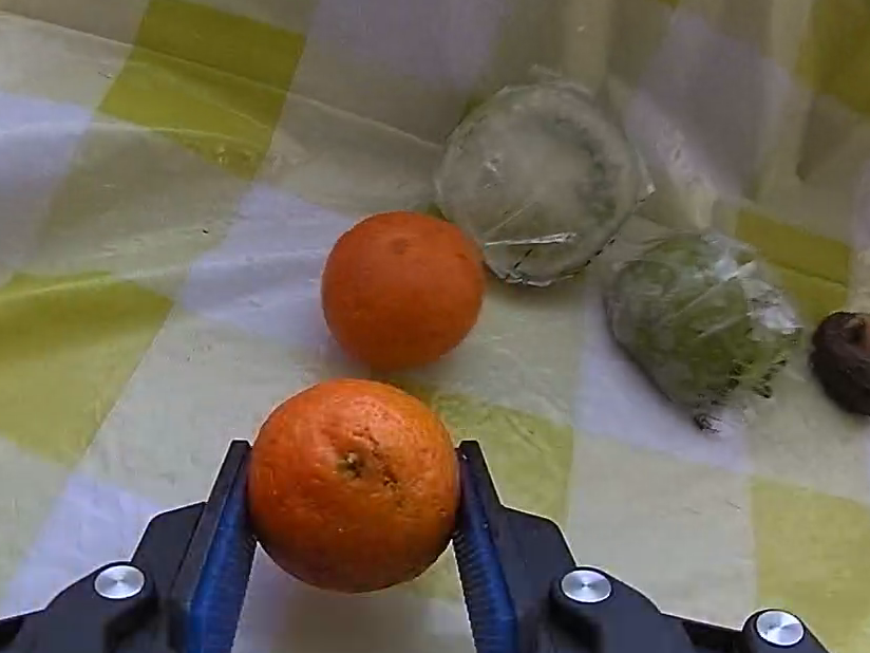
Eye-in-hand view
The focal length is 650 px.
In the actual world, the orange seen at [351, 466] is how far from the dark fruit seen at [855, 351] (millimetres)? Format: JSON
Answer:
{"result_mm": 188}
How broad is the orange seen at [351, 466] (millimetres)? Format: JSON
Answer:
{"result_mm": 33}
